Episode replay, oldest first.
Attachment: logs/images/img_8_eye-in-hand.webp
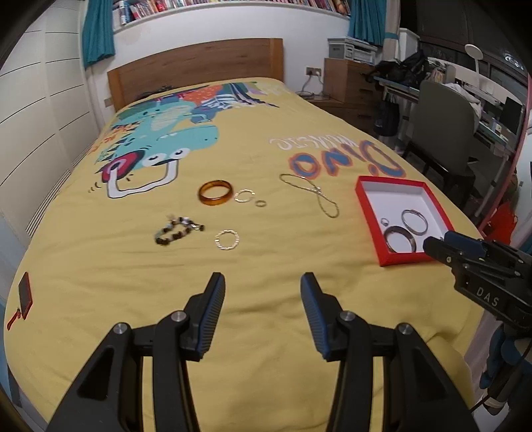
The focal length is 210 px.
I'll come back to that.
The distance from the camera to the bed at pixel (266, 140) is 0.617 metres.
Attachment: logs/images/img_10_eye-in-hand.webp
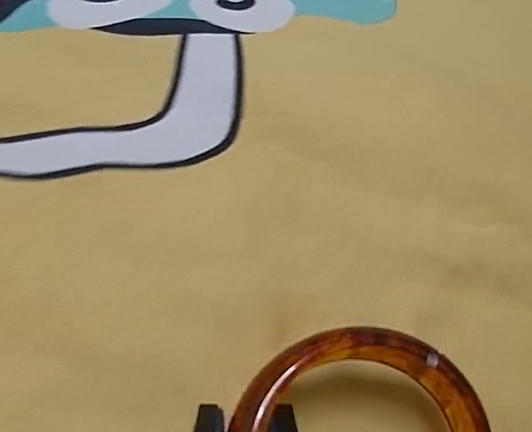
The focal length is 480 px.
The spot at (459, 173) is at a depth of 0.211 metres.
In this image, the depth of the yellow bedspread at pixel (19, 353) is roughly 0.135 metres.
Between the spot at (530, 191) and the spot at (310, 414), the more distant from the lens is the spot at (530, 191).
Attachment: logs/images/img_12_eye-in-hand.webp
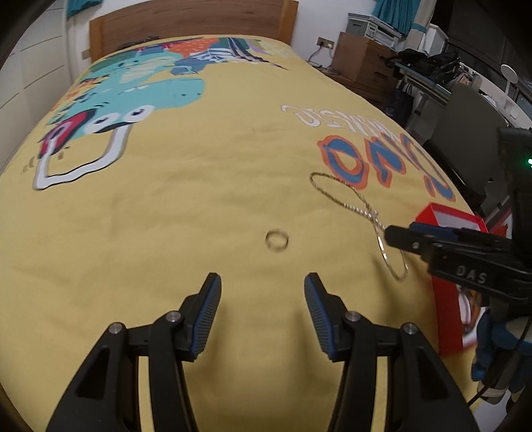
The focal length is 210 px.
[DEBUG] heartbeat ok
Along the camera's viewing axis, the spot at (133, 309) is 0.133 metres out.
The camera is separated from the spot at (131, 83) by 0.452 metres.
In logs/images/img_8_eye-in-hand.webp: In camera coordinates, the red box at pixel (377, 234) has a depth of 0.316 metres.
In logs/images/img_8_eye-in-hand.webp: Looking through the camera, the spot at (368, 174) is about 0.467 metres away.
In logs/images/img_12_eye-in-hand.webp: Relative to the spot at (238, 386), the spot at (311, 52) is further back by 1.141 metres.
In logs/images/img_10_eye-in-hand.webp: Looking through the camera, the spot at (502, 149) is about 0.230 metres away.
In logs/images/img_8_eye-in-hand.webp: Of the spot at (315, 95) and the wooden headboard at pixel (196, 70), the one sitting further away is the spot at (315, 95).
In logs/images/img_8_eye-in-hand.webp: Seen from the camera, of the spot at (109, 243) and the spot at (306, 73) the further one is the spot at (306, 73).
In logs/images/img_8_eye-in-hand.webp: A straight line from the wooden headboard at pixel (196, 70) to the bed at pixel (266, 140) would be 1.361 metres long.
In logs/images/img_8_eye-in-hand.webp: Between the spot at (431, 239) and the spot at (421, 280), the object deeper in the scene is the spot at (421, 280).
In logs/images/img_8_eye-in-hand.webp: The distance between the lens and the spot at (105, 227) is 0.374 metres.
